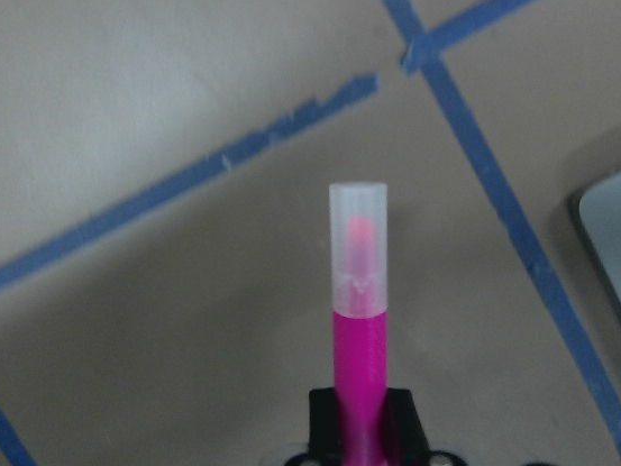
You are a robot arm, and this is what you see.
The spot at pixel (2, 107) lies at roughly 0.21 m from the camera.
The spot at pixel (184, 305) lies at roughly 0.22 m from the camera.
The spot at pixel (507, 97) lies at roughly 0.21 m from the camera.
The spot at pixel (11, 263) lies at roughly 0.22 m from the camera.
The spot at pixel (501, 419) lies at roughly 0.23 m from the camera.
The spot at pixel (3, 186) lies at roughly 0.22 m from the camera.
